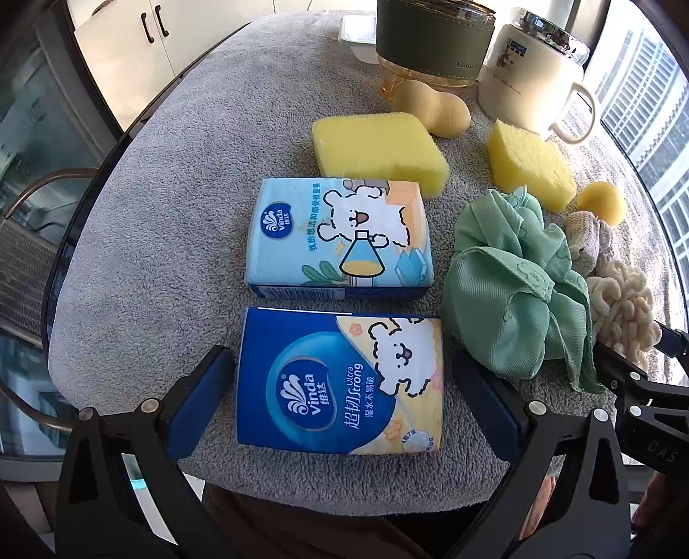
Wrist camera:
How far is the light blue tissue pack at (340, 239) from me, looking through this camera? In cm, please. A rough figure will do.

10

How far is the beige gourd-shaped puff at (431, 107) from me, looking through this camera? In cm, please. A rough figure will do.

14

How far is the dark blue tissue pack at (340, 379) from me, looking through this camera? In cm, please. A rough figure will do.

8

